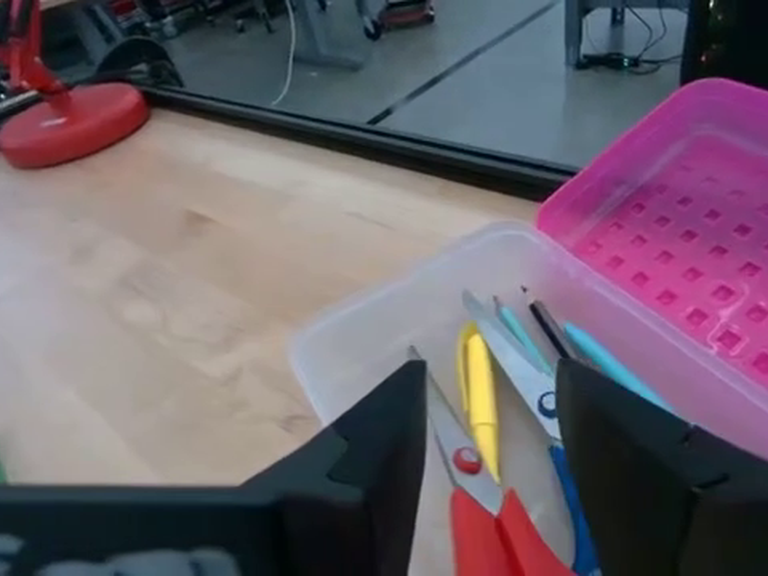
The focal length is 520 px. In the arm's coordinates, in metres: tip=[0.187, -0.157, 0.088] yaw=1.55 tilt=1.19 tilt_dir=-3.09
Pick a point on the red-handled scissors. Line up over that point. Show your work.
Red-handled scissors: pixel (500, 549)
Where the gripper would land: (518, 536)
Error right in the picture ≈ -0.006 m
Error up in the picture ≈ -0.002 m
Picture right, in the arm's axes = (cos(yaw), sin(yaw)) = (cos(1.55), sin(1.55)) = (0.021, 1.000)
Picture up, in the arm's axes = (-sin(yaw), cos(yaw)) = (-1.000, 0.021)
Move = error right × picture right + error up × picture up = -0.006 × (0.021, 1.000) + (-0.002) × (-1.000, 0.021) = (0.002, -0.006) m
Goal = tip + move = (0.187, -0.157) + (0.002, -0.006) = (0.189, -0.163) m
Length of the move = √(0.002² + (-0.006)²) = 0.006 m
Already lined up (within 0.02 m)? 0.006 < 0.02, so yes
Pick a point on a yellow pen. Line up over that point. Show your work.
Yellow pen: pixel (476, 376)
Where the gripper would land: (518, 536)
Error right in the picture ≈ -0.010 m
Error up in the picture ≈ 0.072 m
Picture right, in the arm's axes = (cos(yaw), sin(yaw)) = (cos(1.55), sin(1.55)) = (0.021, 1.000)
Picture up, in the arm's axes = (-sin(yaw), cos(yaw)) = (-1.000, 0.021)
Move = error right × picture right + error up × picture up = -0.010 × (0.021, 1.000) + 0.072 × (-1.000, 0.021) = (-0.072, -0.008) m
Goal = tip + move = (0.187, -0.157) + (-0.072, -0.008) = (0.115, -0.165) m
Length of the move = √((-0.072)² + (-0.008)²) = 0.072 m
Already lined up (within 0.02 m)? 0.072 ≥ 0.02, so no
